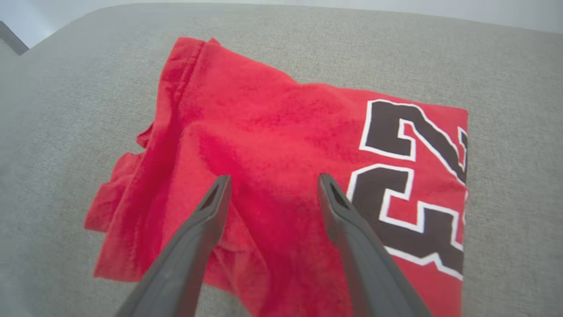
In this image, which is closer: point (252, 194) or point (400, 41)?
Point (252, 194)
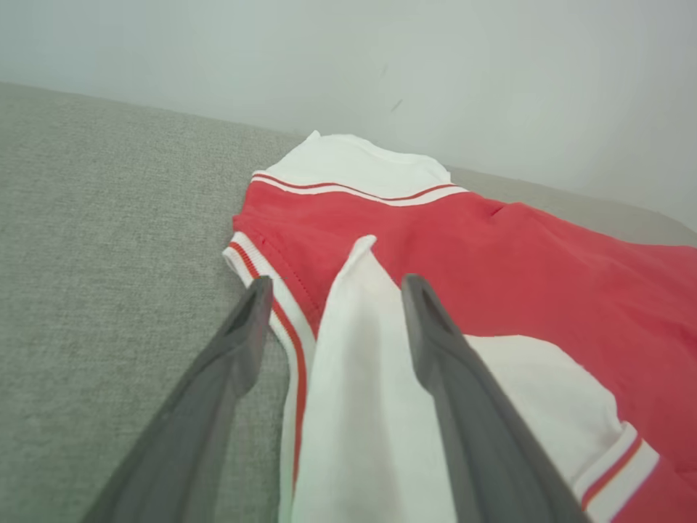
In this image, which is closer: point (594, 345) or point (412, 21)?
Point (594, 345)
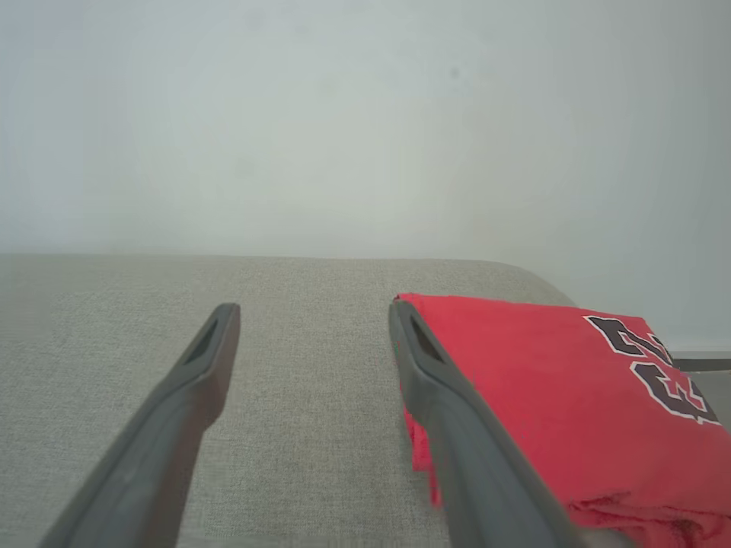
In this image, which is closer: point (339, 316) or point (228, 347)?
Point (228, 347)
